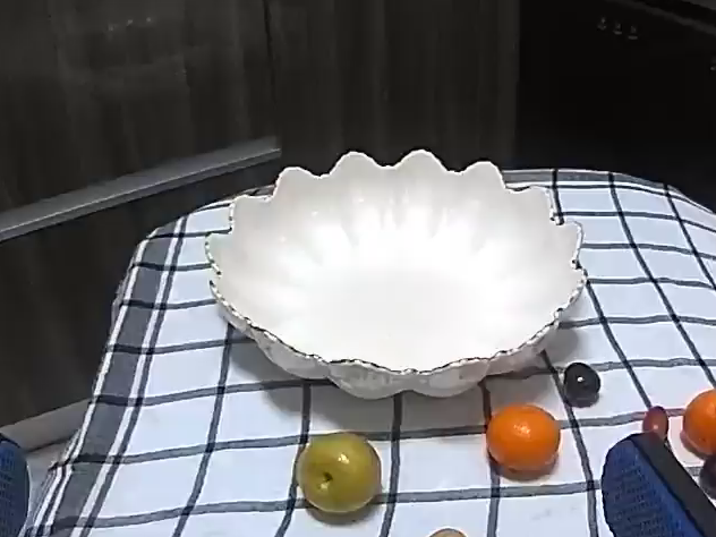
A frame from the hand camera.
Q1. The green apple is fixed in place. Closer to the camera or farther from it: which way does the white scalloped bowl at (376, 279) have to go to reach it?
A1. closer

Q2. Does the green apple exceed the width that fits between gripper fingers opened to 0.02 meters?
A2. yes

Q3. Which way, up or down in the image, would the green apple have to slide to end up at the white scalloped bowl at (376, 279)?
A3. up

